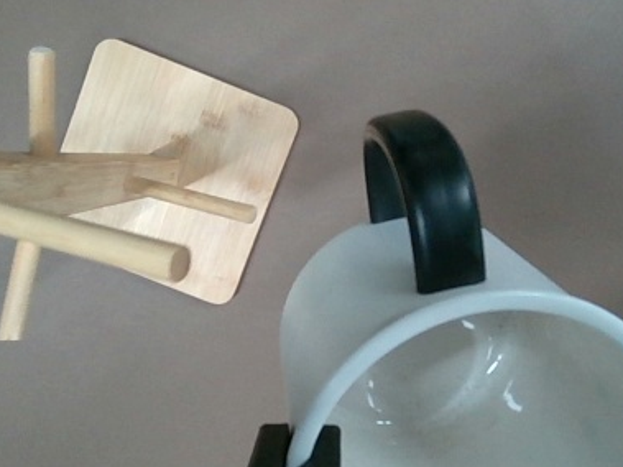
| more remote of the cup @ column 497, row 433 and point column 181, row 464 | Point column 181, row 464. |
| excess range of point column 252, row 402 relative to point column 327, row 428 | 36.1 centimeters. |
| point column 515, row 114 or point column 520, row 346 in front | Point column 520, row 346. |
